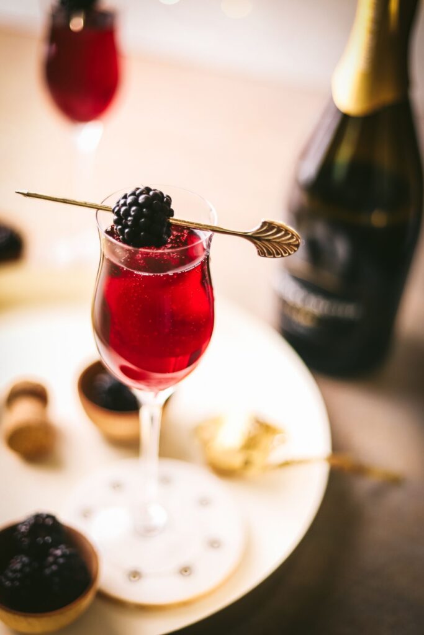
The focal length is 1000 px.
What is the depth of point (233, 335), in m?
0.652
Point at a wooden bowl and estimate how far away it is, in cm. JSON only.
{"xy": [104, 415], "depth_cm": 54.0}
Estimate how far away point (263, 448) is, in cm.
55.0
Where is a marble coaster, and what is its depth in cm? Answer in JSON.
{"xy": [164, 552], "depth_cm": 51.5}
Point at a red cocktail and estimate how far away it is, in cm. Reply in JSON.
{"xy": [154, 310], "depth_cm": 43.9}
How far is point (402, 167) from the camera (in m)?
0.649
